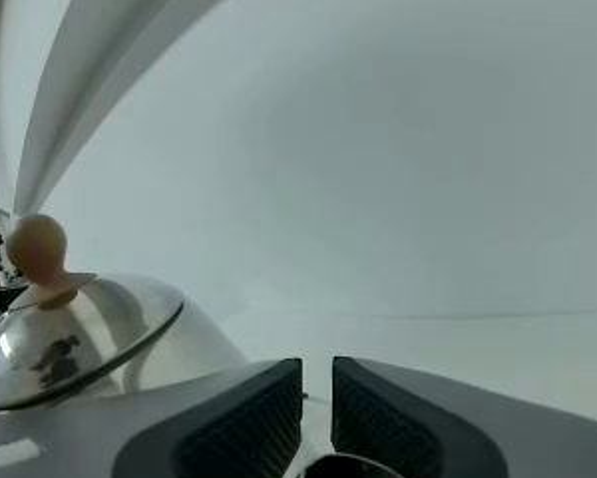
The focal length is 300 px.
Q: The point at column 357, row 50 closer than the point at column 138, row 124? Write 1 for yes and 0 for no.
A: 1
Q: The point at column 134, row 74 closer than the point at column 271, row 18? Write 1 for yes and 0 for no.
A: 0
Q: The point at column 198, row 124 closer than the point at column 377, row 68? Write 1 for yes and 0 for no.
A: 0
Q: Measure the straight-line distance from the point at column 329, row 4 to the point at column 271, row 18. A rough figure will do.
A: roughly 97mm
